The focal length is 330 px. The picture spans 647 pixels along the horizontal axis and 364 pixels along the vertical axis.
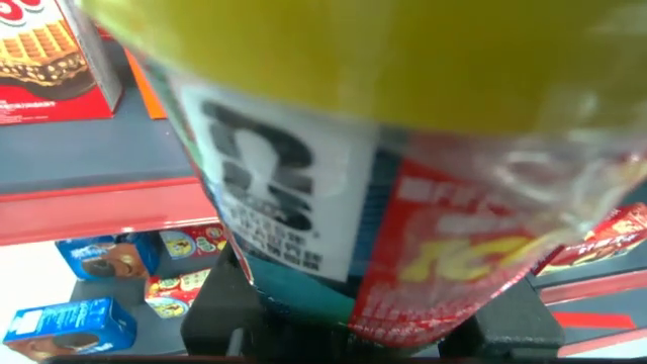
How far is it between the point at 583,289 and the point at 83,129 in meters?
0.90

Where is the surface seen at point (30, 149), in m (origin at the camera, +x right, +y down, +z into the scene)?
(-0.236, -0.028, 0.262)

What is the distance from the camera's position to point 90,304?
0.48 meters

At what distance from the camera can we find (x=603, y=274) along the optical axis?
697mm

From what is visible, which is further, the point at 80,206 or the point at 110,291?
the point at 110,291

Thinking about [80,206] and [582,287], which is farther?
[582,287]

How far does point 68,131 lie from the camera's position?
10.95 inches

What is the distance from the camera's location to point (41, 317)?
47.0 centimetres

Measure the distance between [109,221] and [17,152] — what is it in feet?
0.32

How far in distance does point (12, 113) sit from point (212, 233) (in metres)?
0.35

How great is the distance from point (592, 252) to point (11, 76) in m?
0.90

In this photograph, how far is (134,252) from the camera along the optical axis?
54.7cm

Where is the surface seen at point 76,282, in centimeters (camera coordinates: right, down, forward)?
(-43.9, 17.2, 57.7)

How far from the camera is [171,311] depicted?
1.829 ft

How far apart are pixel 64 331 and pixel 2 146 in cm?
33.2

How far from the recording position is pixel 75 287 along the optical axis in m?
0.57

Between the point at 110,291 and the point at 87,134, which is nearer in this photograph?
the point at 87,134

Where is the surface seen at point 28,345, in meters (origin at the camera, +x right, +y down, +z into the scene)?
(-0.423, 0.229, 0.467)

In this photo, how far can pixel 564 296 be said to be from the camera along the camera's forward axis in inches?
27.42

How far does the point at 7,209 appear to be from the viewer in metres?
0.23

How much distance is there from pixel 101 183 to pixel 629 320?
0.94 meters
